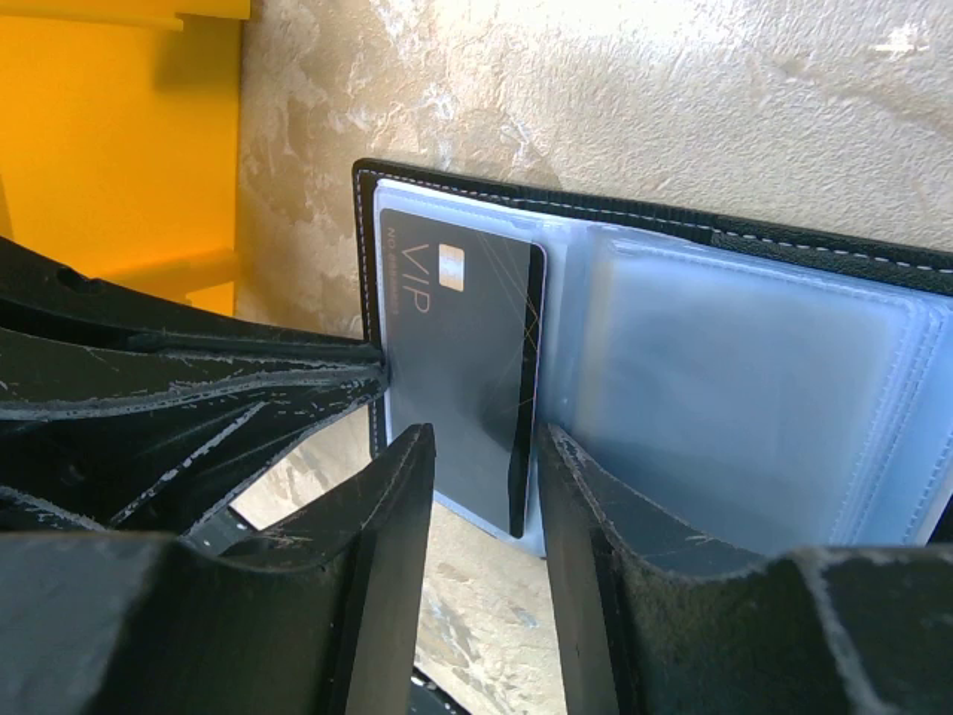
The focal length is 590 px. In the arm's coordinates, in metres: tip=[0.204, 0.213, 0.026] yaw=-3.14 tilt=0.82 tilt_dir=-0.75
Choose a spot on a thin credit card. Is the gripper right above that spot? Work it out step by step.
Thin credit card: at (462, 291)
Where the gripper would land: (506, 423)
Offset right in the image: about -0.012 m
Offset up in the image: about 0.035 m
Image right, in the arm's axes = (cos(yaw), sin(yaw)) = (cos(-3.14), sin(-3.14)) = (-1.000, -0.002)
Image up, in the arm's axes = (-sin(yaw), cos(yaw)) = (0.002, -1.000)
Move = offset right * image right + offset up * image up = -0.012 * (-1.000, -0.002) + 0.035 * (0.002, -1.000) = (0.012, -0.035) m
Goal = tip + move = (0.204, 0.213) + (0.012, -0.035) = (0.216, 0.178) m
Length of the move = sqrt(0.012^2 + (-0.035)^2) = 0.037 m
Lined up (within 0.02 m)? 0.037 >= 0.02, so no
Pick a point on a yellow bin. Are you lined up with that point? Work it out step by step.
Yellow bin: at (121, 96)
Where the gripper would land: (506, 423)
Offset right in the image: about -0.104 m
Offset up in the image: about 0.083 m
Image right, in the arm's axes = (cos(yaw), sin(yaw)) = (cos(-3.14), sin(-3.14)) = (-1.000, -0.002)
Image up, in the arm's axes = (-sin(yaw), cos(yaw)) = (0.002, -1.000)
Move = offset right * image right + offset up * image up = -0.104 * (-1.000, -0.002) + 0.083 * (0.002, -1.000) = (0.104, -0.083) m
Goal = tip + move = (0.204, 0.213) + (0.104, -0.083) = (0.308, 0.130) m
Length of the move = sqrt(0.104^2 + (-0.083)^2) = 0.133 m
Lined up (within 0.02 m)? 0.133 >= 0.02, so no
